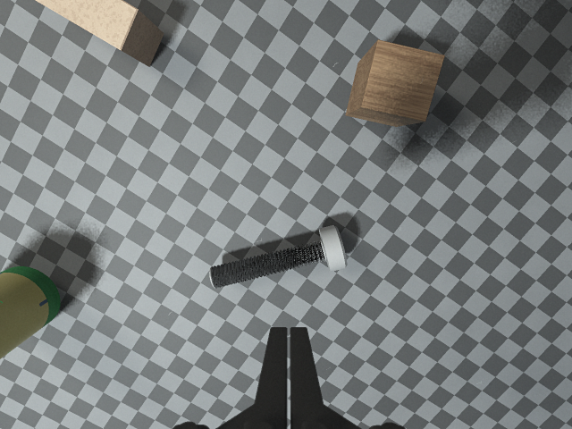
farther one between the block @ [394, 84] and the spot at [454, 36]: the spot at [454, 36]
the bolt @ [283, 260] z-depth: 260mm
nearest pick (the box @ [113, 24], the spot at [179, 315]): the box @ [113, 24]
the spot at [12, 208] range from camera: 276mm
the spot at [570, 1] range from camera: 242mm
